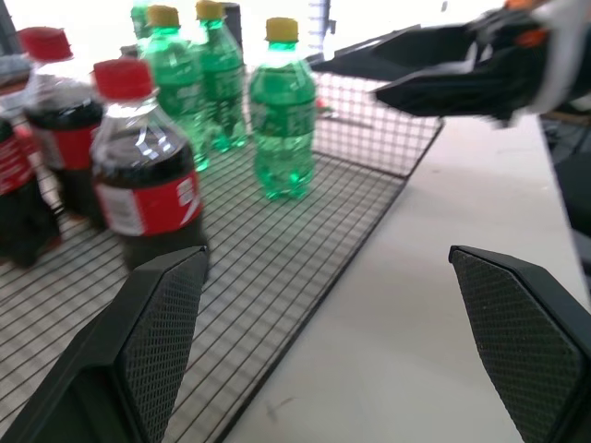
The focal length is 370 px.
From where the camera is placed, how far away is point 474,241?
322 mm

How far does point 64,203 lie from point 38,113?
0.080 m

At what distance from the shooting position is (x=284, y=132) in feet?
1.040

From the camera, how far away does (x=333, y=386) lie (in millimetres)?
213

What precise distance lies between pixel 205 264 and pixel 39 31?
0.255 metres

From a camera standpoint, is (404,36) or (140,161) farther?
(404,36)

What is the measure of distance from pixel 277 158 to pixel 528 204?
26.5 centimetres

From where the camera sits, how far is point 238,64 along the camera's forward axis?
404 millimetres

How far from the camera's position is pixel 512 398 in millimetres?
76

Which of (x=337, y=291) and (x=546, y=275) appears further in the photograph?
(x=337, y=291)

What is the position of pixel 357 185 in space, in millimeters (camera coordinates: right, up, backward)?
(68, 41, -390)

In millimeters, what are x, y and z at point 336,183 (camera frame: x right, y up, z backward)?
(46, 43, -393)

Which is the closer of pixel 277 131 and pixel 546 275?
pixel 546 275

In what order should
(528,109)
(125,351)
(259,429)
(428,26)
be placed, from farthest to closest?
(428,26)
(528,109)
(259,429)
(125,351)

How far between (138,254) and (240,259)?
85mm

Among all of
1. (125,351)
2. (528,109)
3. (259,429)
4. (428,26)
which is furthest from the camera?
(428,26)

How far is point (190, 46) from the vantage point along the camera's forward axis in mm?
347

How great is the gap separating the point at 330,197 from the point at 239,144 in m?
0.153

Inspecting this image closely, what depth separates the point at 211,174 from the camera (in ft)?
1.328

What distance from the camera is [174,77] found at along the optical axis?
33.4 centimetres

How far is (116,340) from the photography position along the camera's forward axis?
0.199 feet

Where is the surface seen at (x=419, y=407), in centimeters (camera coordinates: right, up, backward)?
(7.0, -10.3, -20.3)
